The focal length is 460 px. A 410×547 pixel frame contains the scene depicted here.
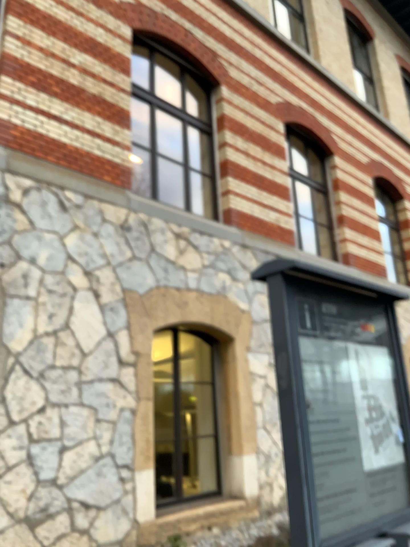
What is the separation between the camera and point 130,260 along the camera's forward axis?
196 inches

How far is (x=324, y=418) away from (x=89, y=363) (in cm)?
284

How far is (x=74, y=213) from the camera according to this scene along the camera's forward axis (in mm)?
4609

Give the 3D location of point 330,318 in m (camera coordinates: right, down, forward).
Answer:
(0.62, 0.25, 2.26)

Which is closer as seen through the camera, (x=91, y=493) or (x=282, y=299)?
(x=282, y=299)

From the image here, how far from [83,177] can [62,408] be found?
2.30 m

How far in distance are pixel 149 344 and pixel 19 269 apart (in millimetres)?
1533

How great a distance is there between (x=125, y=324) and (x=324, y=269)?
9.61 ft

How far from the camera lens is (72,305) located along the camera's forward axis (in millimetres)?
4344

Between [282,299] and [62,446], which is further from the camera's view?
[62,446]

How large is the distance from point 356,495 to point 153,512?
3.02m

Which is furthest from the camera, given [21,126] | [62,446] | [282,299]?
[21,126]

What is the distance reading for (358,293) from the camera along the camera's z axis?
2449mm

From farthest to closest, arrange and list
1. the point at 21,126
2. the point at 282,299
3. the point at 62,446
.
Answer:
the point at 21,126 → the point at 62,446 → the point at 282,299

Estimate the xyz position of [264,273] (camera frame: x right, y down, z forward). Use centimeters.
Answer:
(26, 2, 198)

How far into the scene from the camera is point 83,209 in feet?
15.4

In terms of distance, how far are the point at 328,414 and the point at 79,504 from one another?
285cm

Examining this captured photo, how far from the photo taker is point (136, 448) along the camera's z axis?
4453mm

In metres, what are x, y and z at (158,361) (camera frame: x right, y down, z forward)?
(-0.49, 0.99, 4.90)

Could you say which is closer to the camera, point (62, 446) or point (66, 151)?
point (62, 446)

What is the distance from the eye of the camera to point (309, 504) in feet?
5.85

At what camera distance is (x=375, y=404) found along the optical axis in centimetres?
234

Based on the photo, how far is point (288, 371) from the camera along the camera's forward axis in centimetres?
193
